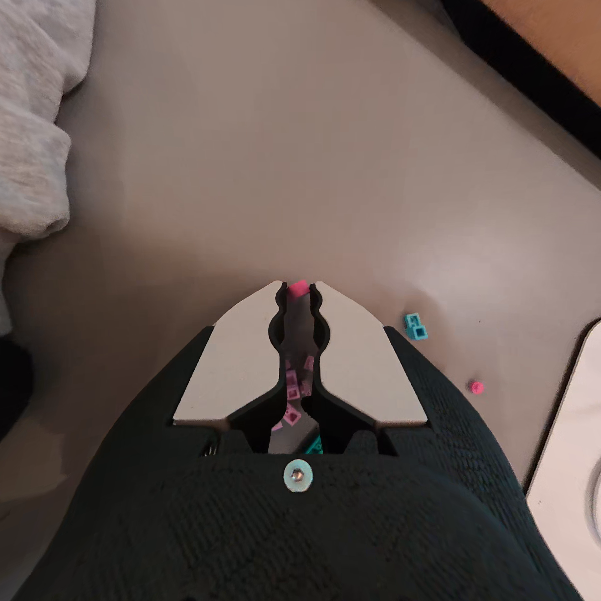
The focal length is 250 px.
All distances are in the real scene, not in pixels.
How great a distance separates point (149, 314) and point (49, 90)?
0.377 feet

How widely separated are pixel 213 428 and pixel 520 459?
21.6cm

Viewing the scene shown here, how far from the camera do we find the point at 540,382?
0.568ft

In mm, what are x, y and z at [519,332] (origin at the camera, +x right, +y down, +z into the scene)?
(149, 22, 172)

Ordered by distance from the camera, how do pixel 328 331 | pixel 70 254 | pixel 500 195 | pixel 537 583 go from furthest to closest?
1. pixel 500 195
2. pixel 70 254
3. pixel 328 331
4. pixel 537 583

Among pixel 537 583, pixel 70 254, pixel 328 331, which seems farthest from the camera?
pixel 70 254

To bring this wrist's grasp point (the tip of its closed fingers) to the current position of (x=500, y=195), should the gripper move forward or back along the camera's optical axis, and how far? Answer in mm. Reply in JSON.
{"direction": "forward", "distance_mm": 25}

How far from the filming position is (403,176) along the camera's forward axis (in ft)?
0.531

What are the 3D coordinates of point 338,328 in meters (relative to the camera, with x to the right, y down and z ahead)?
(0.014, 0.011, 0.094)

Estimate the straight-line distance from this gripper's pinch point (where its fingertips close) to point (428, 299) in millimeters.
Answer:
86

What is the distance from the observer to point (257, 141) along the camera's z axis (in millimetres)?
151

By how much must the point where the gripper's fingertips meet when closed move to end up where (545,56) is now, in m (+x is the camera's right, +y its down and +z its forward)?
(0.149, -0.139, 0.008)

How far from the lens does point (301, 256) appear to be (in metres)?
0.154

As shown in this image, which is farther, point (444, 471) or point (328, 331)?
point (328, 331)

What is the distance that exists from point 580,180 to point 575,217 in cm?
2.7

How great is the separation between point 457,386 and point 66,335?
236 millimetres

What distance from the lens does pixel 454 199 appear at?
166mm

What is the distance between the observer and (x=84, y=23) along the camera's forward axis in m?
0.131

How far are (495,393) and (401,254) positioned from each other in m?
0.113

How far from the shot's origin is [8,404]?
0.330 ft

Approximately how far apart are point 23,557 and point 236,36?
1.027 feet

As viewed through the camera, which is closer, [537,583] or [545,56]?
[537,583]

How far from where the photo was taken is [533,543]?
45 mm

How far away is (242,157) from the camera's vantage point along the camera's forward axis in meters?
0.150

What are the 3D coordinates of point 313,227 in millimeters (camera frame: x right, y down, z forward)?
(8, -45, 155)

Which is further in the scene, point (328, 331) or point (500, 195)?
point (500, 195)

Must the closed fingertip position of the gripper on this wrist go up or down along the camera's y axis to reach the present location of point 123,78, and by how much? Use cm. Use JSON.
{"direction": "up", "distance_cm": 11.6}
